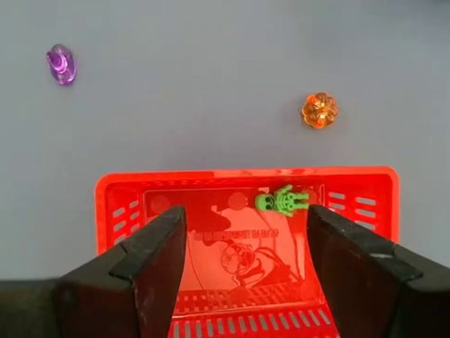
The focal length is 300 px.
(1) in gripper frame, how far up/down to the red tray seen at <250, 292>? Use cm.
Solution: down by 9.6 centimetres
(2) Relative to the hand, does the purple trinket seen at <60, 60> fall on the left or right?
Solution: left
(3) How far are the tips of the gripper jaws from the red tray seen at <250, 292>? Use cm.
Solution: 11.8 centimetres
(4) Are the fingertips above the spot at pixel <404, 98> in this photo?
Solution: no
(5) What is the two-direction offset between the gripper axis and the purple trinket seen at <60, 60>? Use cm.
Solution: left by 10.8 centimetres / up by 5.3 centimetres
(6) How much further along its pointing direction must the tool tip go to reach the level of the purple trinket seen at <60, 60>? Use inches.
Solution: 3.8 inches
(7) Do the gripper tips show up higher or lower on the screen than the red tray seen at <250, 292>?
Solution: higher
